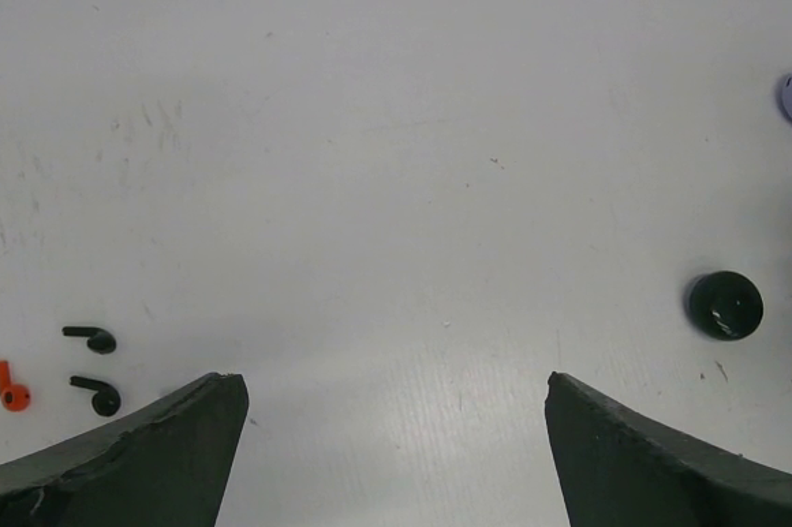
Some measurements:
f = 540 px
> Need the left-right offset of the earbud near (105,402) wrt the fingertips. (Unit: cm) Number only. Count right as positive.
-16.4
> How far must you still advance to be level with the earbud near (105,402)? (Unit: cm) Number only.
7.5
